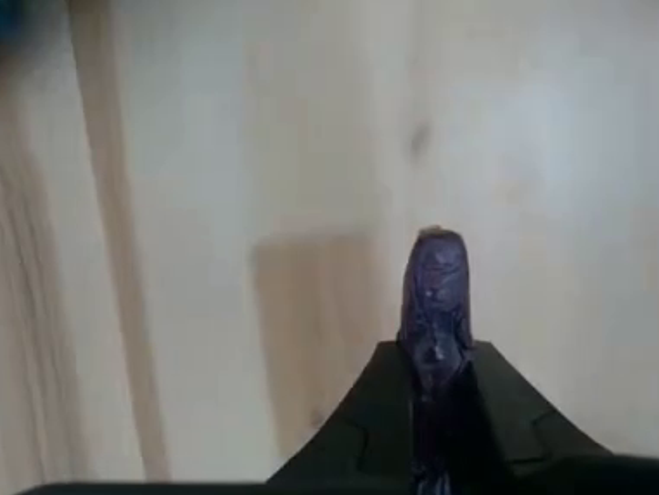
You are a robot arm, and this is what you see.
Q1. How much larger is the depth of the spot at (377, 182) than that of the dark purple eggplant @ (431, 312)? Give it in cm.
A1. 8.2 cm more distance.

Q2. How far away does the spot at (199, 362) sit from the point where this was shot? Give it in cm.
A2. I'd say 17.9 cm.

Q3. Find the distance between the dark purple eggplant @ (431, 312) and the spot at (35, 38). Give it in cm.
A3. ~15.4 cm

